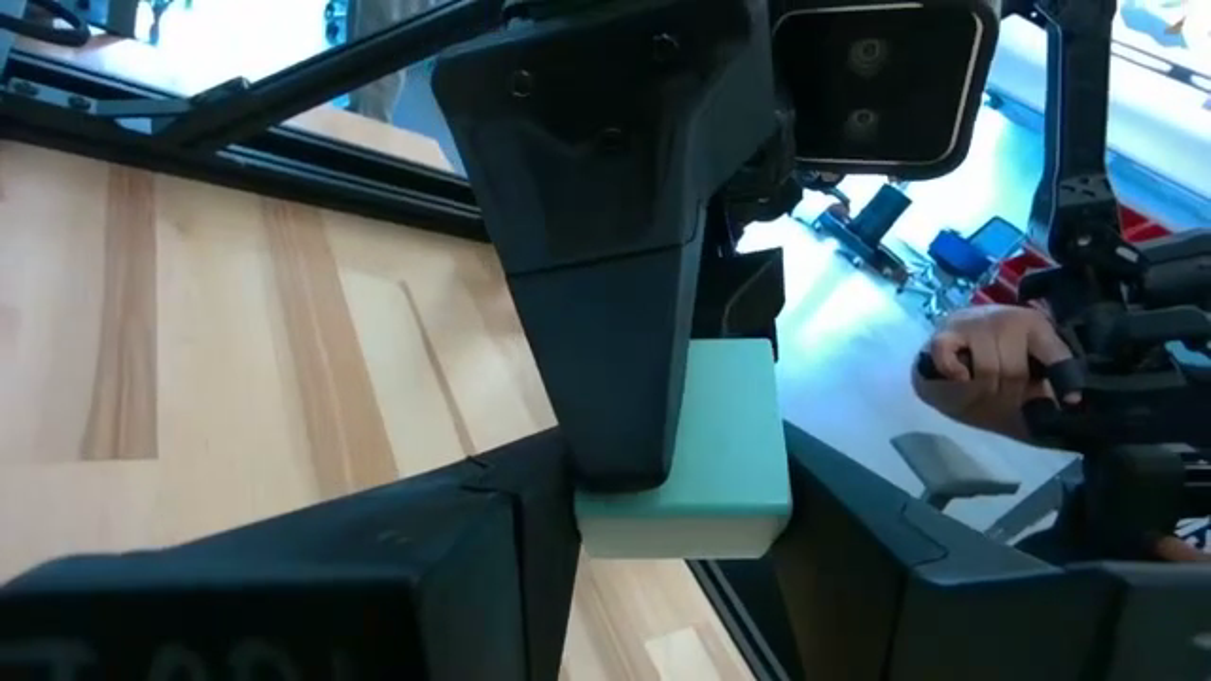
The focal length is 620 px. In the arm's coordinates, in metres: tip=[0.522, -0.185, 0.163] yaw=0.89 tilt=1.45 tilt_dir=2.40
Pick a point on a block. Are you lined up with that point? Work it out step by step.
Block: at (704, 454)
Going straight down, the gripper lands at: (668, 454)
Gap right in the picture: about -0.001 m
Gap up in the picture: about -0.014 m
Picture right, in the arm's axes = (cos(yaw), sin(yaw)) = (cos(0.89), sin(0.89)) = (0.629, 0.777)
Picture up, in the arm's axes = (-sin(yaw), cos(yaw)) = (-0.777, 0.629)
Move = gap right * picture right + gap up * picture up = -0.001 * (0.629, 0.777) + (-0.014) * (-0.777, 0.629) = (0.010, -0.010) m
Goal = tip + move = (0.522, -0.185) + (0.010, -0.010) = (0.532, -0.195) m
Distance to move = sqrt(0.010^2 + (-0.010)^2) = 0.014 m
Lined up (within 0.02 m)? 0.014 < 0.02, so yes
